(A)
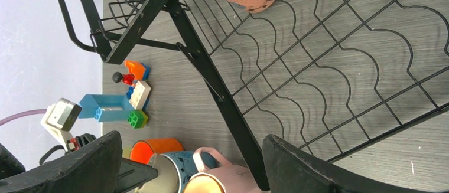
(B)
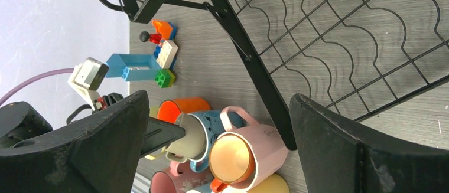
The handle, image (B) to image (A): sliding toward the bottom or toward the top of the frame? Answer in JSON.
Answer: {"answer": "toward the bottom"}
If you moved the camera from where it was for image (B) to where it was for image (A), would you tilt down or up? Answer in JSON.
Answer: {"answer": "up"}
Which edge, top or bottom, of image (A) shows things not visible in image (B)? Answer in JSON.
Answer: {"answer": "top"}
